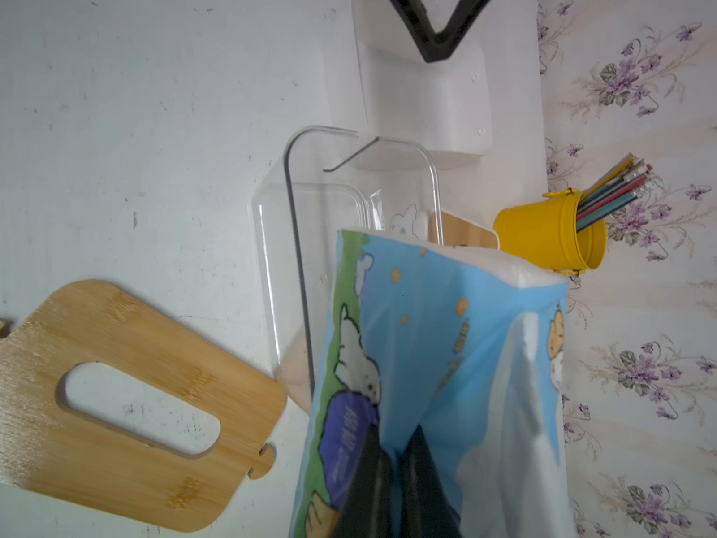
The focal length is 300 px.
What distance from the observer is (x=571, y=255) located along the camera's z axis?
362 mm

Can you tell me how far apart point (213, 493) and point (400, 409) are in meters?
0.246

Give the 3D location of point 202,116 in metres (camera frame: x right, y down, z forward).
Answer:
(-0.122, -0.113, 0.252)

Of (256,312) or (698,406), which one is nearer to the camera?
(256,312)

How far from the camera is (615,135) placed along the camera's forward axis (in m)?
0.469

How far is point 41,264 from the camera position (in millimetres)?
208

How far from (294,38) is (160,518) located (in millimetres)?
382

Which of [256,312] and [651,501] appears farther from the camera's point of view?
[651,501]

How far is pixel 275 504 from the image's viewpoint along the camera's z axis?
272 mm

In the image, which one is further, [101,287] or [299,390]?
[299,390]

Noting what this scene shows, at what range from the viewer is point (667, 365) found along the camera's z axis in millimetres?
440

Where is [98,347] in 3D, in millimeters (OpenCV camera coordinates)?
(-169, 48, 215)

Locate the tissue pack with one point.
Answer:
(421, 336)

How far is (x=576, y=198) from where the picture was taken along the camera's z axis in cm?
35.4

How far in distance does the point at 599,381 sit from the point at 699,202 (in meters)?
0.319

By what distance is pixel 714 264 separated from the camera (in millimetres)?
386

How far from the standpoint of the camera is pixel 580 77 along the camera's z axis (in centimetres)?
50.0

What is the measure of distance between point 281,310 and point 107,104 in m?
0.182
